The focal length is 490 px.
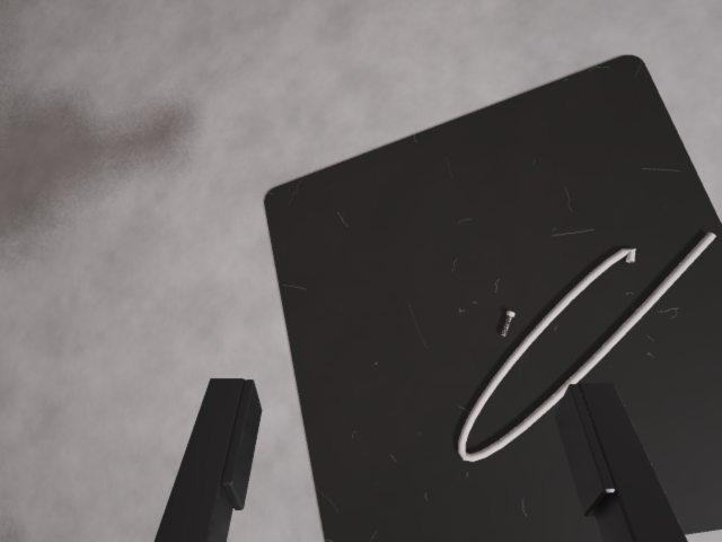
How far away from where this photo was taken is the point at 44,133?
0.63 m

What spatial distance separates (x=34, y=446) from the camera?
1.729ft

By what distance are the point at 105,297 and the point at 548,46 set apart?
0.52 meters

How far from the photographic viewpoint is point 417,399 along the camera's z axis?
0.41 metres

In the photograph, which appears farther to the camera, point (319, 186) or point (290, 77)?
point (290, 77)

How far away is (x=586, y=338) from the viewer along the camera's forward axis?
37.9 cm

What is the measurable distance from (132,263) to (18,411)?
21.0cm

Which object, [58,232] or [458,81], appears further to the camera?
[58,232]

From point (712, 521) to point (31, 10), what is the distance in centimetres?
96.5

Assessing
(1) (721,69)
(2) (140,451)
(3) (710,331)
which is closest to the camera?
(3) (710,331)

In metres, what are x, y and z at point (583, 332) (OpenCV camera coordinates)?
(0.174, 0.048, 0.381)

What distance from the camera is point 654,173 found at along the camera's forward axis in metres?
0.39

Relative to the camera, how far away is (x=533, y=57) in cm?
44.5

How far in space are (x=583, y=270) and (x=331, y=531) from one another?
29.8 cm

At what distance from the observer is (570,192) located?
0.41 m

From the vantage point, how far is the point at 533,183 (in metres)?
0.42

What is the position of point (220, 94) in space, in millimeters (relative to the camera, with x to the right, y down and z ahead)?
(-159, -200, 552)
